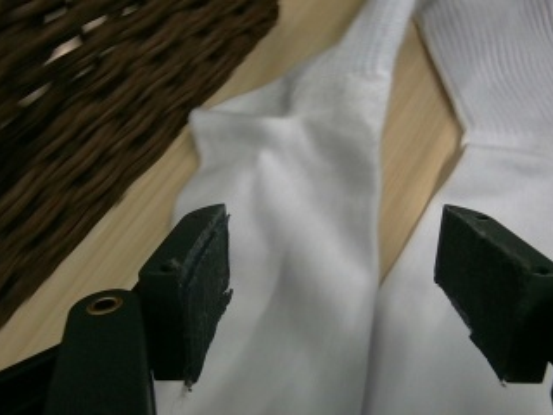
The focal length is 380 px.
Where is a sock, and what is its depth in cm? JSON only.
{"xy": [301, 338], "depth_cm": 12.9}
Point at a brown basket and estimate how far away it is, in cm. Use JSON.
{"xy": [73, 120], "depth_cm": 12.7}
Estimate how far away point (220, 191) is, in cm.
15.1
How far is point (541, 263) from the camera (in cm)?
6.4
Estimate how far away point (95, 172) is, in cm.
14.0
